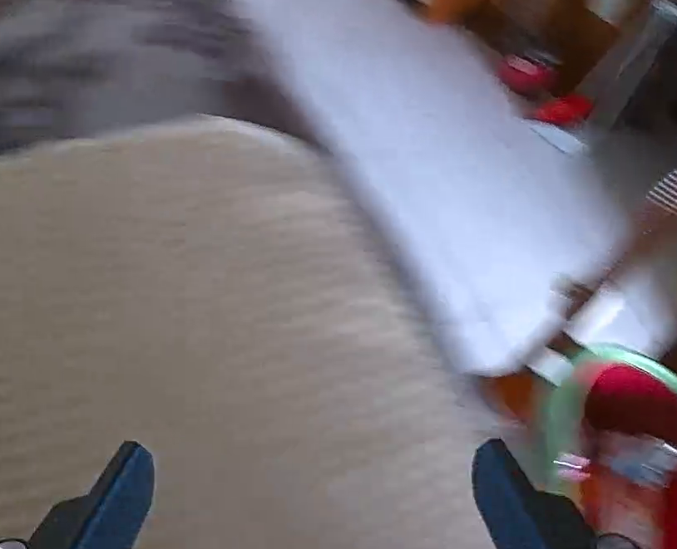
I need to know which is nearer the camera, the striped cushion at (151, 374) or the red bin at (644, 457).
The striped cushion
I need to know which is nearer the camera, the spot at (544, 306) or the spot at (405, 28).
The spot at (544, 306)
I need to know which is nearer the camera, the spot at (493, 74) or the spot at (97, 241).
The spot at (97, 241)
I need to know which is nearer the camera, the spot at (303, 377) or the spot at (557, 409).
The spot at (303, 377)
